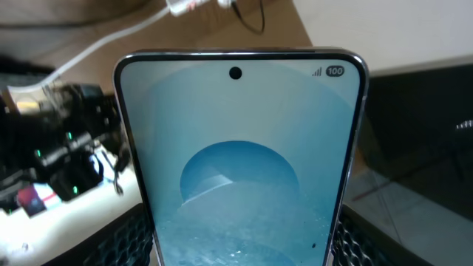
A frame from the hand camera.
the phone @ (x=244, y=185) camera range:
8.1 centimeters
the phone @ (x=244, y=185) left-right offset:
0.3 centimeters right
